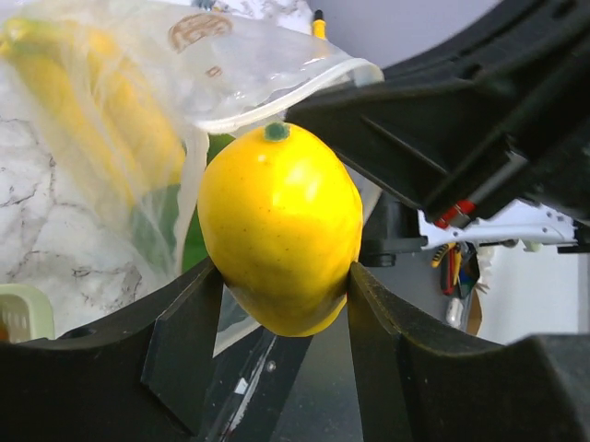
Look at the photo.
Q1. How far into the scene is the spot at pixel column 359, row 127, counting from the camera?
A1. Approx. 6.5 inches

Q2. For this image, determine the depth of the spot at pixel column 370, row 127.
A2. Approx. 6.5 inches

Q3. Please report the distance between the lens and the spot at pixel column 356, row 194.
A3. Approx. 4.9 inches

